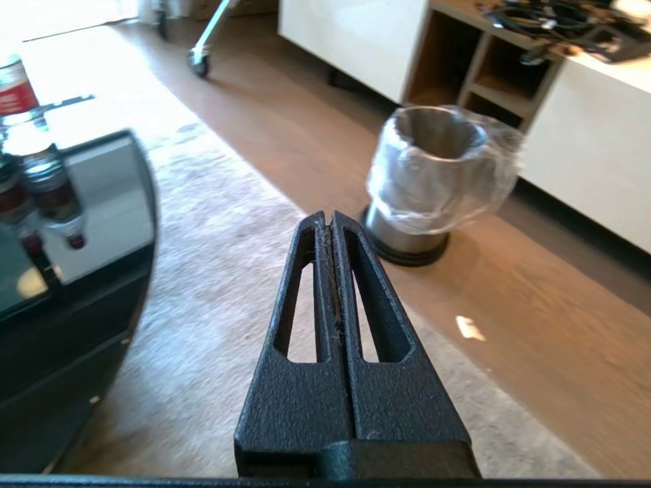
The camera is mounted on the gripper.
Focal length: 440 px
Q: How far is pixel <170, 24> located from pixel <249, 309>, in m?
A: Around 1.54 m, point to point.
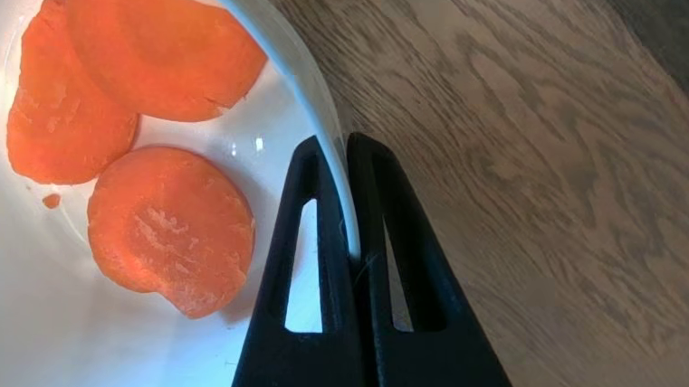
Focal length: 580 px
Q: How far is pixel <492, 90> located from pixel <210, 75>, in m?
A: Around 0.53 m, point to point.
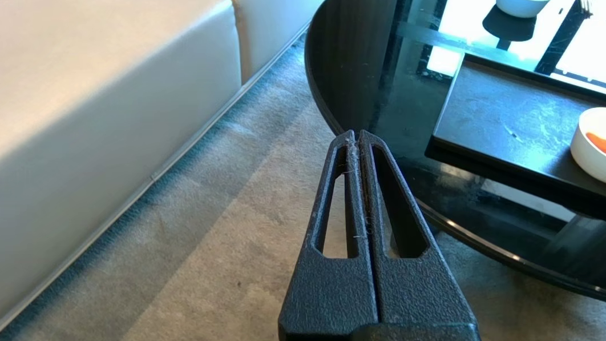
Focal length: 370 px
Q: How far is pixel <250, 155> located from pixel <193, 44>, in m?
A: Around 0.39 m, point to point.
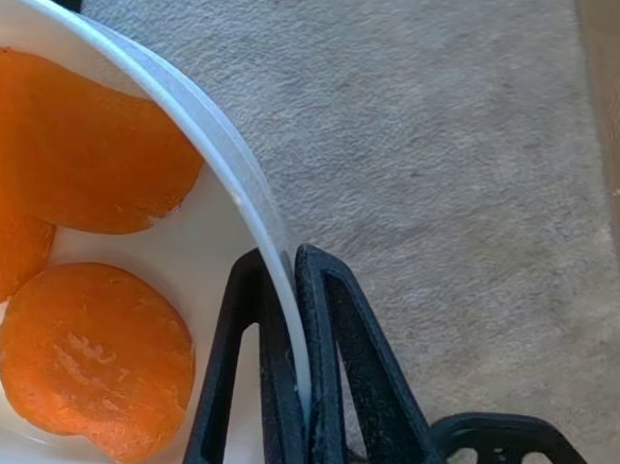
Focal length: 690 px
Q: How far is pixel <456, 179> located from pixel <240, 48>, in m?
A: Around 0.29 m, point to point.
